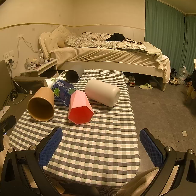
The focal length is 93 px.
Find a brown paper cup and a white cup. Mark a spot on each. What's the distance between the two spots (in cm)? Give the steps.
Brown paper cup: at (41, 104), depth ~ 29.0 cm
White cup: at (103, 92), depth ~ 28.1 cm
Gap in the image plane ~ 22.5 cm
Depth gap = 29.0 - 28.1 = 0.9 cm
Total distance = sqrt(gap in the image plane**2 + depth gap**2) = sqrt(22.5**2 + 0.9**2) = 22.5 cm
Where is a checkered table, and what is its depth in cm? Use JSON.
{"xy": [98, 143], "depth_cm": 20.6}
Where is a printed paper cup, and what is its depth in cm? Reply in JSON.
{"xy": [51, 82], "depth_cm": 32.5}
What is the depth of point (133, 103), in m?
1.117
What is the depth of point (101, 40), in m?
1.546
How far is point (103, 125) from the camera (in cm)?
25.0
